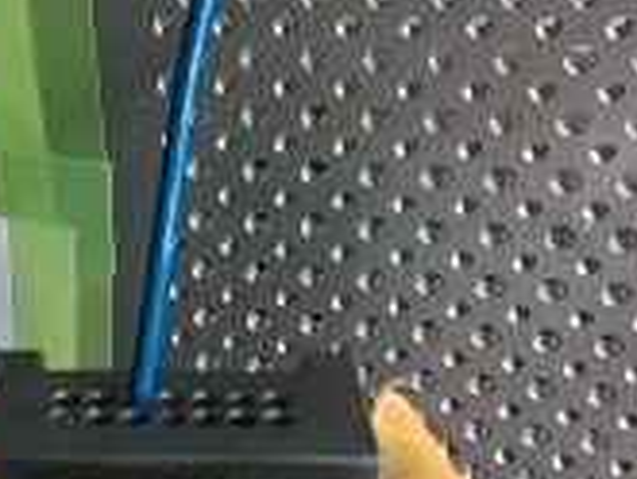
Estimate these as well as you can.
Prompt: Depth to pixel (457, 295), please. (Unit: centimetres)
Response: 41.3

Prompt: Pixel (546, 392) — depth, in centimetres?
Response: 42.9

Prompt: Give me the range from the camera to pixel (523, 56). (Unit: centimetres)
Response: 37.7

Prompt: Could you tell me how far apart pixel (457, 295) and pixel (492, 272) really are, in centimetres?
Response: 1.5

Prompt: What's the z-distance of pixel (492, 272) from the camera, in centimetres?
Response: 40.8

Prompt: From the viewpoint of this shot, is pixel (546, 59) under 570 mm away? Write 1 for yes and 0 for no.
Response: 1

